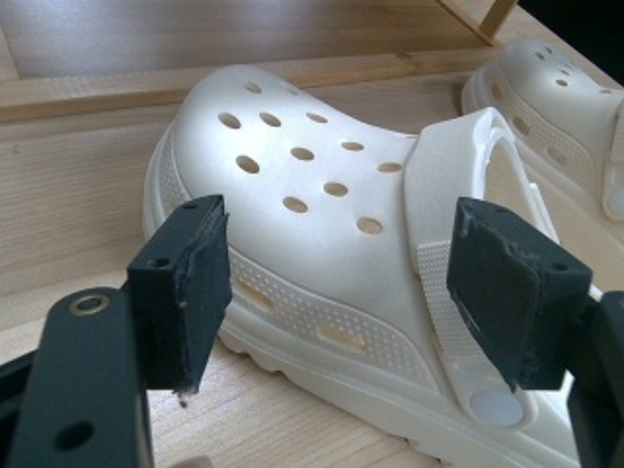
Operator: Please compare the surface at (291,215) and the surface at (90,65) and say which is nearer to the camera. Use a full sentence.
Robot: Weighing the surface at (291,215) against the surface at (90,65) for camera distance, the nearer is the surface at (291,215).
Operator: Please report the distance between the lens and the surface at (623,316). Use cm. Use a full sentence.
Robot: By my estimate, the surface at (623,316) is 6.5 cm from the camera.
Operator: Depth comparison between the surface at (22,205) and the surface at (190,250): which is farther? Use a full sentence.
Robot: Comparing the surface at (190,250) and the surface at (22,205), the more distant object is the surface at (22,205).
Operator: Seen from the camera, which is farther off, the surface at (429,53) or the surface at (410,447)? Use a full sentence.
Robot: Seen from the camera, of the surface at (429,53) and the surface at (410,447) the further one is the surface at (429,53).
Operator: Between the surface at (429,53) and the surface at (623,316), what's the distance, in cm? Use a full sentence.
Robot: As the crow flies, the surface at (429,53) to the surface at (623,316) is 37.0 cm.
